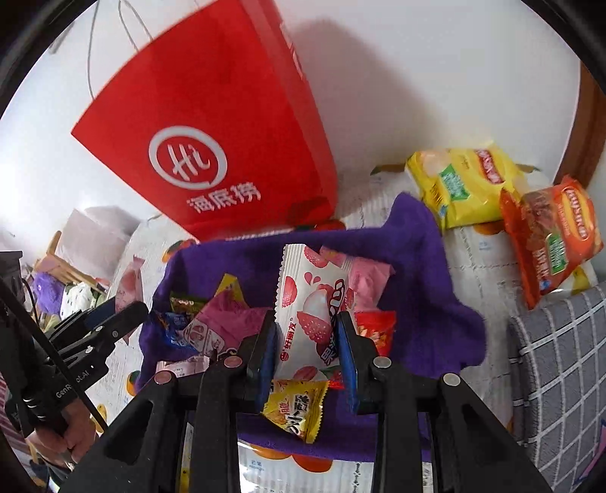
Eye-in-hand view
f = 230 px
How far away from the viewer does the spot at pixel x=366, y=434 sit? A rough figure will do. Answer in a sentence.
Answer:
Its depth is about 15 cm.
Measure the spot at pixel x=409, y=172 to the spot at pixel x=419, y=405, straight line. A rough figure will do. Tell me briefly.
Answer:
About 28 cm, straight-line.
Is the spot at pixel x=364, y=92 further back in the scene than the spot at pixel x=409, y=172?
Answer:
Nope
Kindly provide the distance between the spot at pixel x=475, y=205 and the spot at pixel x=364, y=92. A rough figure will do. Answer in a sentence.
Answer:
I get 19 cm.
